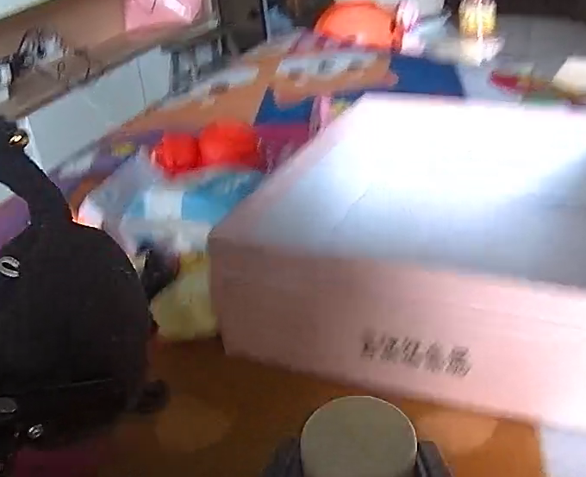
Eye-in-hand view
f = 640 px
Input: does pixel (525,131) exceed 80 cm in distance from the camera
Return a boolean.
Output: false
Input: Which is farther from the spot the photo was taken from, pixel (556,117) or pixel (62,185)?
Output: It would be pixel (62,185).
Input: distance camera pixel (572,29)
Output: Maybe 131.2 cm.
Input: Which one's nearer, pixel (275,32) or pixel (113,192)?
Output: Pixel (113,192), it seems.
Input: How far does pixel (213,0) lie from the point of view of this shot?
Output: Estimated at 261.6 cm.
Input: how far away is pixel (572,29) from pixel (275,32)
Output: I'd say 205.2 cm.
